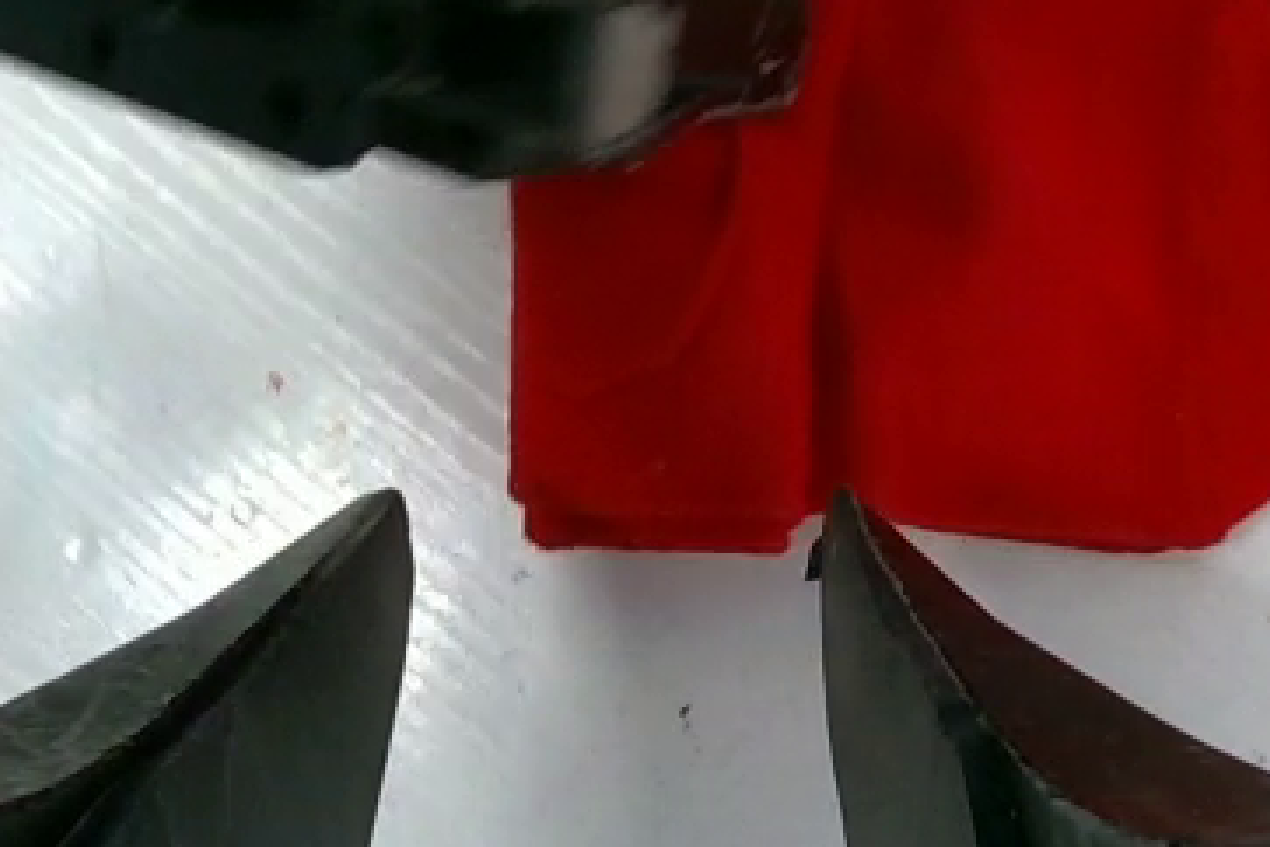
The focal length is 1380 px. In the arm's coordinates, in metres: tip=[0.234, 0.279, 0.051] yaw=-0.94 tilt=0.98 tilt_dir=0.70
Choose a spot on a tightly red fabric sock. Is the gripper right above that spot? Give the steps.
Tightly red fabric sock: pixel (1030, 281)
Where the gripper would land: (640, 529)
Offset right in the picture ≈ 0.051 m
Offset up in the picture ≈ 0.032 m
Picture right, in the arm's axes = (cos(yaw), sin(yaw)) = (cos(-0.94), sin(-0.94)) = (0.590, -0.808)
Picture up, in the arm's axes = (-sin(yaw), cos(yaw)) = (0.808, 0.590)
Move = offset right × picture right + offset up × picture up = 0.051 × (0.590, -0.808) + 0.032 × (0.808, 0.590) = (0.056, -0.022) m
Goal = tip + move = (0.234, 0.279) + (0.056, -0.022) = (0.290, 0.257) m
Distance to move = √(0.056² + (-0.022)²) = 0.060 m
Lined up (within 0.02 m)? 0.060 ≥ 0.02, so no
